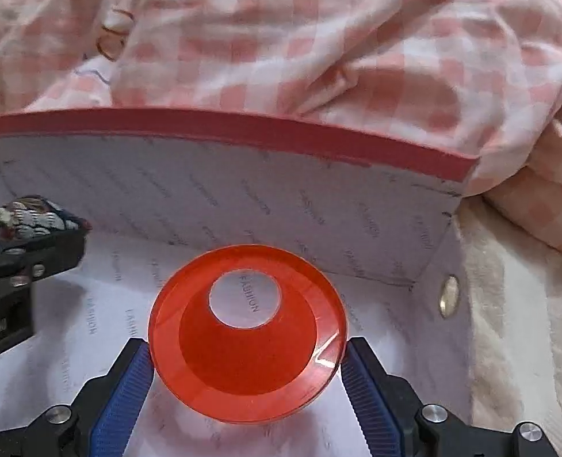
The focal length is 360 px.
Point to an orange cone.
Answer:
(248, 354)

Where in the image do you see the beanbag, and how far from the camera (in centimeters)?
[29, 216], 12.8 centimeters

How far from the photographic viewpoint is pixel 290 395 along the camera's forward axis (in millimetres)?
104

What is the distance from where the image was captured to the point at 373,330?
17.1cm

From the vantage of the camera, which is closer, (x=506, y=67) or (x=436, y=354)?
(x=436, y=354)

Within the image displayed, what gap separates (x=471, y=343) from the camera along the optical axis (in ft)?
0.357

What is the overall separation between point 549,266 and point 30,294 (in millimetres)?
302

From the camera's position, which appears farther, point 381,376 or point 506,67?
point 506,67

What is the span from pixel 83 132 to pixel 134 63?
0.353ft

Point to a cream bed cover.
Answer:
[554,354]

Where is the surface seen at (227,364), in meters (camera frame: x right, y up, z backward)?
(-0.017, -0.045, -0.110)

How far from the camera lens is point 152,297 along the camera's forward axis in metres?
0.179

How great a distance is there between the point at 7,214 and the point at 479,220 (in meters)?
0.276

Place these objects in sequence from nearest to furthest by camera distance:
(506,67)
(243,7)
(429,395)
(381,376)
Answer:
1. (381,376)
2. (429,395)
3. (506,67)
4. (243,7)

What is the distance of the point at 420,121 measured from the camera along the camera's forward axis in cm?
18.8

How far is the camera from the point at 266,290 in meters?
0.185

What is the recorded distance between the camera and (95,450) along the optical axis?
0.196ft

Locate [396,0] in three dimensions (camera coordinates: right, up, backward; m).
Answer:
(0.075, 0.143, -0.180)

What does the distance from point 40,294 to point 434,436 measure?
0.690 feet

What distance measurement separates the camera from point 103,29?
0.236 m
